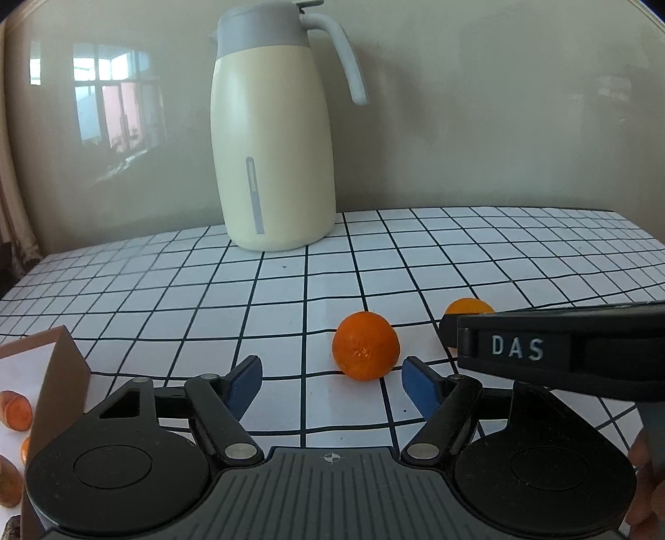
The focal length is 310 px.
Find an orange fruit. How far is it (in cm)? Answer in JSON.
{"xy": [365, 344], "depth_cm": 16.3}
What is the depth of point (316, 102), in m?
0.277
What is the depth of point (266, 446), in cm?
14.6
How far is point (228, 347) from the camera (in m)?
0.211
